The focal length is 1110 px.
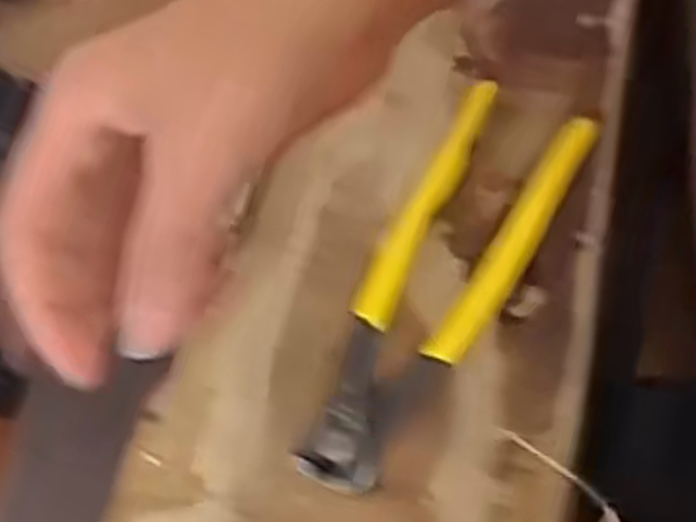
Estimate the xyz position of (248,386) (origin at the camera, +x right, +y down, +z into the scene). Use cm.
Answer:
(-3.6, 4.7, 41.8)

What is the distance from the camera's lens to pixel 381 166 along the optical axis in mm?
453

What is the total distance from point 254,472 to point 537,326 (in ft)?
0.378

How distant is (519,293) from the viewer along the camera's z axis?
408mm

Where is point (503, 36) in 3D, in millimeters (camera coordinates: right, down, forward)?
(64, -91, 447)

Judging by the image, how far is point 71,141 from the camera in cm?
30.8

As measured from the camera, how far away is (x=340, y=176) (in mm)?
448

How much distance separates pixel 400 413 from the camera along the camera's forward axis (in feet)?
1.303

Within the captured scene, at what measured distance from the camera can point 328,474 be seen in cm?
38.8

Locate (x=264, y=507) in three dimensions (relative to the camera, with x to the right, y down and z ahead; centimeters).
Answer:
(-2.9, 8.8, 39.9)

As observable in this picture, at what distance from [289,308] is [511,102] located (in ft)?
0.392

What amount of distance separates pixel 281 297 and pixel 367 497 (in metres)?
0.085

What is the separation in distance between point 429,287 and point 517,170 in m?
0.059

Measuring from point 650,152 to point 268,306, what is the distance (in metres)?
0.485

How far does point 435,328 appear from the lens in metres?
0.409

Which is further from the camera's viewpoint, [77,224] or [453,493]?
[453,493]

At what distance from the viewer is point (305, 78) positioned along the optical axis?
297 mm

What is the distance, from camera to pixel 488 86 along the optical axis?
1.431 ft

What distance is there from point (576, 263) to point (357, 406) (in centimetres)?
9.6
